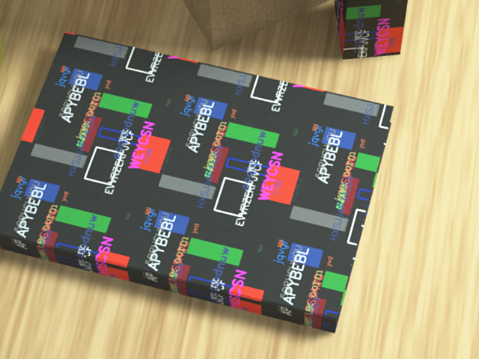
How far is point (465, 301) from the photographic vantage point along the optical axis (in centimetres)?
87.3

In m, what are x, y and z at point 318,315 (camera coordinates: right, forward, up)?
(0.047, 0.849, -0.081)

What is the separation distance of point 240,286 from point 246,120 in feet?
0.380

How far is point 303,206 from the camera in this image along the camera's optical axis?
2.893 ft

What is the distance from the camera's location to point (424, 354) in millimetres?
858

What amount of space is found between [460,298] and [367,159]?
104mm

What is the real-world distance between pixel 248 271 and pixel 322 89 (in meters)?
0.152

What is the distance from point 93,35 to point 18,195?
14.1cm

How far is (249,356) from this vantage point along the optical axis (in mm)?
859

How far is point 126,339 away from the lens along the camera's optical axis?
866 mm

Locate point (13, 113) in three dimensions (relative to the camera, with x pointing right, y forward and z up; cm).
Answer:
(-15.0, 94.3, 4.4)

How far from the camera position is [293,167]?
0.895 m

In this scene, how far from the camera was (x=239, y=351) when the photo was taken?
2.824 feet

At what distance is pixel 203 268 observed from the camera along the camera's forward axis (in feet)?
2.833

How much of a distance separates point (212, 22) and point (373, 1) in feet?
0.355

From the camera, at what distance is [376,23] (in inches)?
36.30

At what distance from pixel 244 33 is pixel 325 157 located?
118mm

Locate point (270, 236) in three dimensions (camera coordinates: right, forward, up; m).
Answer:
(0.019, 0.873, -0.035)
